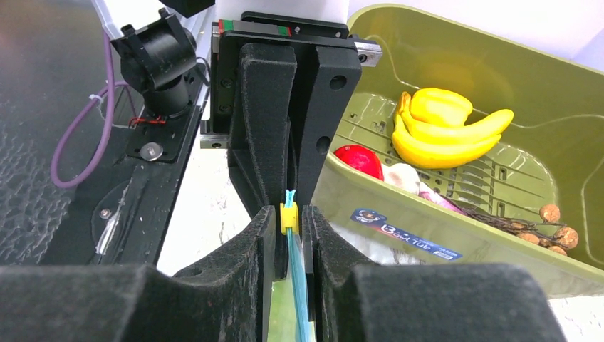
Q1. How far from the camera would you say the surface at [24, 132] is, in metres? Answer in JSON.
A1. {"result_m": 0.431}

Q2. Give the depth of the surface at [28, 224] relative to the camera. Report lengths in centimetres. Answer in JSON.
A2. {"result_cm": 37.0}

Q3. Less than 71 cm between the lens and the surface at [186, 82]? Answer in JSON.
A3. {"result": true}

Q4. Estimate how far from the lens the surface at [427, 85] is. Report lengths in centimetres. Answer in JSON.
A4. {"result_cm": 46.8}

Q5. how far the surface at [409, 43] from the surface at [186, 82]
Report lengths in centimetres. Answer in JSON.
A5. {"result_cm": 34.4}

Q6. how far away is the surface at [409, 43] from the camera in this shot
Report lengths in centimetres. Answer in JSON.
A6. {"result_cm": 42.5}

